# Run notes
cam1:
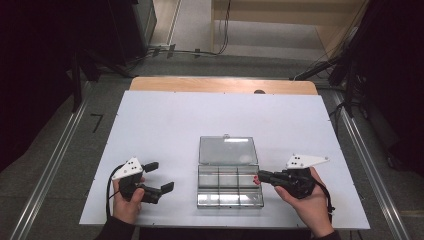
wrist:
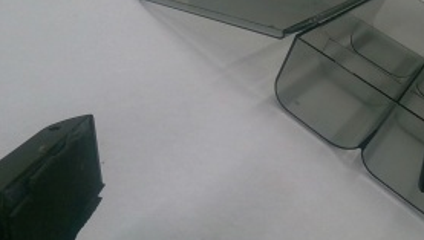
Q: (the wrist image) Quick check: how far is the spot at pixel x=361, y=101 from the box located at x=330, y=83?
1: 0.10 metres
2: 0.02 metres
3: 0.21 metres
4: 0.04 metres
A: 2
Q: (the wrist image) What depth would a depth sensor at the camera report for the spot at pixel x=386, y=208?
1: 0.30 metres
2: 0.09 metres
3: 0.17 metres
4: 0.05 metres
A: 3
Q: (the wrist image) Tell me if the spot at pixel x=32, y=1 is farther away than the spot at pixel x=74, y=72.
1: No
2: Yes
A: 2
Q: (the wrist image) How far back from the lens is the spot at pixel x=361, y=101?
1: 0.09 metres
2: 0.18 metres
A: 2
